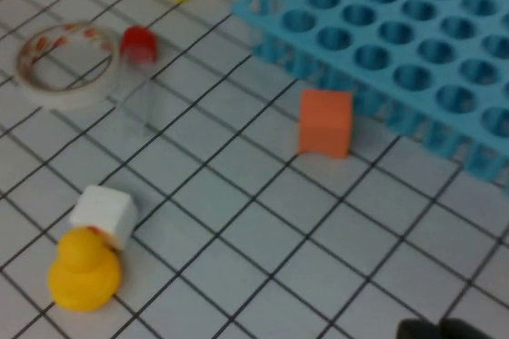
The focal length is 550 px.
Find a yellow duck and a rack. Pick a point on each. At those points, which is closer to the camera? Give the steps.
Yellow duck: at (85, 272), depth ~ 35.6 cm
Rack: at (386, 38), depth ~ 44.7 cm
Comparison: 35.6 < 44.7
Closer: yellow duck
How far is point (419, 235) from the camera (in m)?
0.371
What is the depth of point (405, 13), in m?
0.454
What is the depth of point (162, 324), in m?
0.357
